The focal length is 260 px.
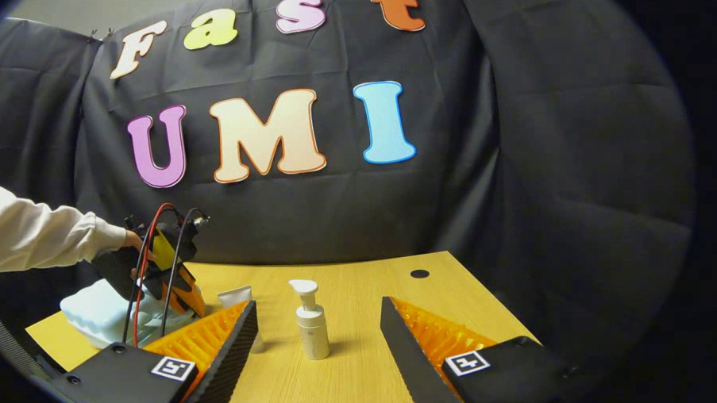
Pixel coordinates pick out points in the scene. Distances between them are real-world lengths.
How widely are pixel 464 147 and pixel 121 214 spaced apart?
1379 mm

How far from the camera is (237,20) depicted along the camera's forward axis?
2.400 ft

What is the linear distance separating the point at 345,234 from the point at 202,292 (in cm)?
50.8

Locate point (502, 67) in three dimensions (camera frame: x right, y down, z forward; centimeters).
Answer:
(56.1, -54.2, 71.2)

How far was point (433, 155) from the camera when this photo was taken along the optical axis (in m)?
0.807

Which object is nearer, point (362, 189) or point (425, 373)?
point (425, 373)

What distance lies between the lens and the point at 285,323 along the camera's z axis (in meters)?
0.504

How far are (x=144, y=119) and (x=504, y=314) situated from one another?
131.7cm

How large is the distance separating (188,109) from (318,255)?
0.762 meters

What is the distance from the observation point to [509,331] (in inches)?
15.13

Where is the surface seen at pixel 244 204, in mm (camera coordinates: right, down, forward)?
(-372, 13, 769)

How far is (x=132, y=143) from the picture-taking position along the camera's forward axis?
0.674 meters

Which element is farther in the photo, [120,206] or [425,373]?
[120,206]

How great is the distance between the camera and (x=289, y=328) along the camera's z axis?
48.6 cm

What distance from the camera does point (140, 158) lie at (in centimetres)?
67.8

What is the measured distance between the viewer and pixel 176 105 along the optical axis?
69.8 centimetres
